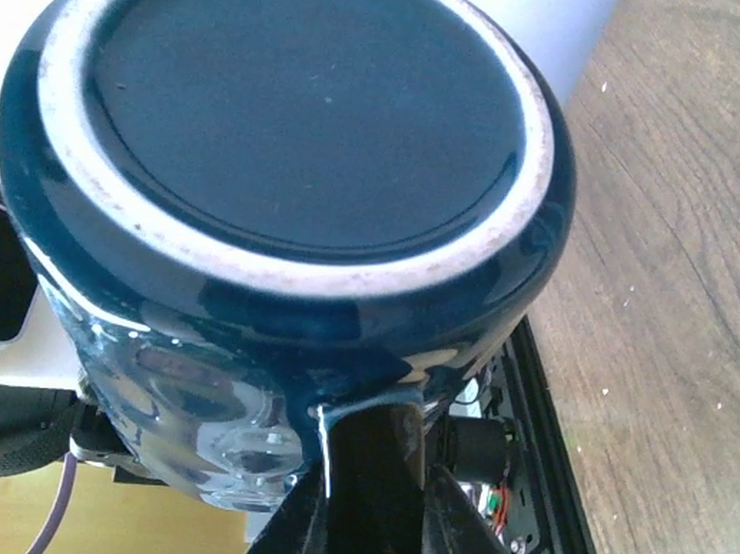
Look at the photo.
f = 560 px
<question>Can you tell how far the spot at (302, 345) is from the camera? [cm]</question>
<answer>The spot at (302, 345) sits about 7.1cm away.</answer>
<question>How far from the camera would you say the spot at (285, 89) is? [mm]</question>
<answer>I'd say 86mm.</answer>
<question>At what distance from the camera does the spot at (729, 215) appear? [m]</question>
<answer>0.323m, roughly.</answer>
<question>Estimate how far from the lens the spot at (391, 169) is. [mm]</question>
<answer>That's 83mm.</answer>
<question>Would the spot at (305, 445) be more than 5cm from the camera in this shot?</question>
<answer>Yes</answer>
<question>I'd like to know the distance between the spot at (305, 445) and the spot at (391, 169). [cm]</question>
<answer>Around 4.6cm, point to point.</answer>
